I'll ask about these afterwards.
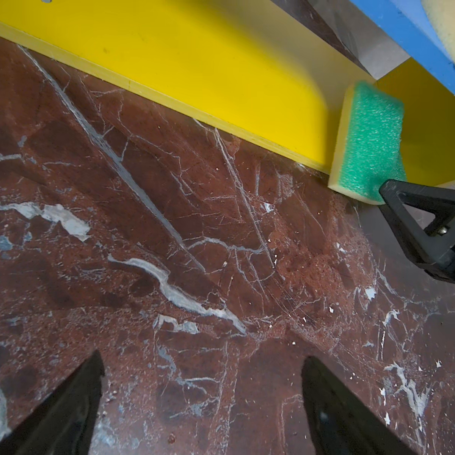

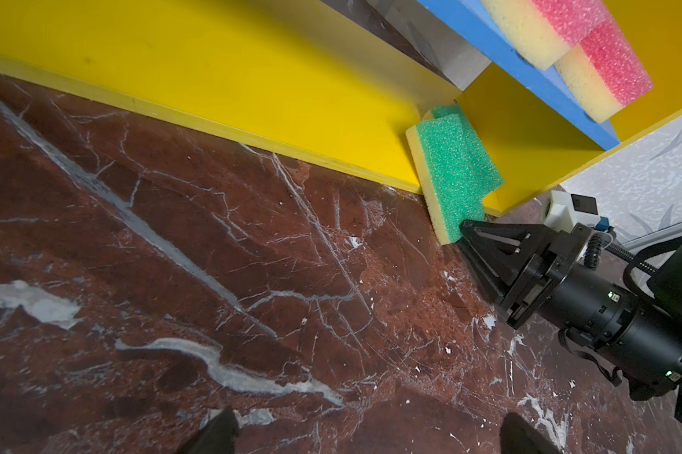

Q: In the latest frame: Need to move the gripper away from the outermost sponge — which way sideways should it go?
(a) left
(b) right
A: (a) left
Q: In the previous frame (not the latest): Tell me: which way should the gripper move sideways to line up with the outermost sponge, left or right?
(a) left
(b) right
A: (b) right
